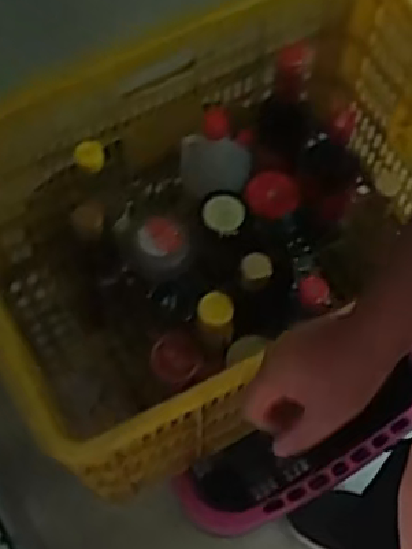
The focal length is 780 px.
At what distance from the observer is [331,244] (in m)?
0.992

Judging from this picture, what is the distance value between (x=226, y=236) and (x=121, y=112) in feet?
0.612

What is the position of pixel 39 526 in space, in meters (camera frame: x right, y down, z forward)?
(-0.276, 0.418, 1.302)

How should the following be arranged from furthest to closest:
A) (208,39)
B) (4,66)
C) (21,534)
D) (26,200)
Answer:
(4,66), (21,534), (26,200), (208,39)

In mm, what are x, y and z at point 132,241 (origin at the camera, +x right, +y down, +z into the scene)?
(-93, -41, 993)

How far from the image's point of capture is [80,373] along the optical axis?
0.980 meters

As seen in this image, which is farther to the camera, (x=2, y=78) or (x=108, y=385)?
(x=2, y=78)

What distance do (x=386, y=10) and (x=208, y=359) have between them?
429 millimetres

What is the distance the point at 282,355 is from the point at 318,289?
20.6 centimetres

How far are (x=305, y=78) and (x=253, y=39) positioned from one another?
0.443ft

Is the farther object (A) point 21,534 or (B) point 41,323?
(A) point 21,534

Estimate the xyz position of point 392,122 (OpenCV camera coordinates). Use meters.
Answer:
(0.228, -0.185, 0.954)

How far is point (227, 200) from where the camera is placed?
0.927 metres

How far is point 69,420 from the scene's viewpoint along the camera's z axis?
937 mm

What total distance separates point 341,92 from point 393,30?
0.503ft

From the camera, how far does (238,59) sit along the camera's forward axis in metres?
0.902

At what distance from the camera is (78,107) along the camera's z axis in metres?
0.848

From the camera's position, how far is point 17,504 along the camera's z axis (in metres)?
1.286

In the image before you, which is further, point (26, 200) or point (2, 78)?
point (2, 78)

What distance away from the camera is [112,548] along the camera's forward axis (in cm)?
132.8

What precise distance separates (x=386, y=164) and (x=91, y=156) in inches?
15.48

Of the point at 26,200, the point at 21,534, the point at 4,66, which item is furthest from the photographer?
the point at 4,66

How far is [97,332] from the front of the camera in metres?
1.013
